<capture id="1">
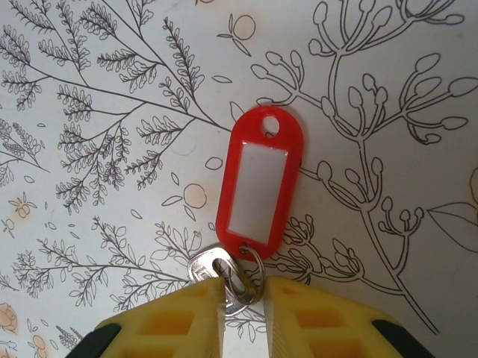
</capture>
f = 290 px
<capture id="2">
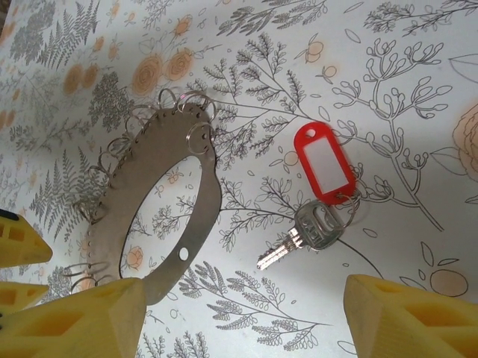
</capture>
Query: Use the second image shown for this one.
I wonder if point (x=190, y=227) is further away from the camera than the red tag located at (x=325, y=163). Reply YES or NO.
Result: YES
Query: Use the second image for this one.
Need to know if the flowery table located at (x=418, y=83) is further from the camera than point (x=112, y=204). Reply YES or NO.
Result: NO
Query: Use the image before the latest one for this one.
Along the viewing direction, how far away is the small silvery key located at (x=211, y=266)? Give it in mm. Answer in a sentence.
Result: From where the picture was taken, the small silvery key located at (x=211, y=266) is about 101 millimetres away.
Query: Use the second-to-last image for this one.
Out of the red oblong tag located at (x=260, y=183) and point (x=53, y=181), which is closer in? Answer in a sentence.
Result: Of the red oblong tag located at (x=260, y=183) and point (x=53, y=181), nearest the camera position is the red oblong tag located at (x=260, y=183).
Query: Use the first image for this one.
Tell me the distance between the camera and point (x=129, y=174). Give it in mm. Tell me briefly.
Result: The z-distance from the camera to point (x=129, y=174) is 109 millimetres.
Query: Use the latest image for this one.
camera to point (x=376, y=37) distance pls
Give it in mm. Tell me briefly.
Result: Point (x=376, y=37) sits 157 millimetres from the camera.
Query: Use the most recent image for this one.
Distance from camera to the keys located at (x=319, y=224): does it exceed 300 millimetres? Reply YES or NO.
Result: NO
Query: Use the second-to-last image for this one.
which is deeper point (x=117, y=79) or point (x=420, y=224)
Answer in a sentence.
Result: Seen from the camera, of point (x=117, y=79) and point (x=420, y=224) the further one is point (x=117, y=79).
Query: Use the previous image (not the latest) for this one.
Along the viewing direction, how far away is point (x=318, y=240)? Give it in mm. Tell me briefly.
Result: In camera coordinates, point (x=318, y=240) has a depth of 87 millimetres.
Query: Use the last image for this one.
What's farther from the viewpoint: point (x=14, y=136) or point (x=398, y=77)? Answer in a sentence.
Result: As for point (x=14, y=136) and point (x=398, y=77), the farther away is point (x=14, y=136).
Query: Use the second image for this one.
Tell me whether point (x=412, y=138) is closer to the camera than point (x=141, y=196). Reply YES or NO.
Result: YES
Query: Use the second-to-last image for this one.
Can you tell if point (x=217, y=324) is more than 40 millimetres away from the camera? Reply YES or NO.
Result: YES
